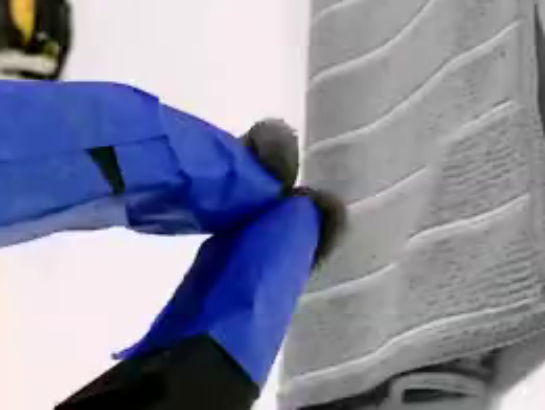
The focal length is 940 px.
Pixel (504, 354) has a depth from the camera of 24.5 cm.
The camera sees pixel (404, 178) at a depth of 29.5 cm.
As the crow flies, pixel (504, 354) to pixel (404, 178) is 7.1 cm.
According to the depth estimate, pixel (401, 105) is 31.0 cm from the camera.
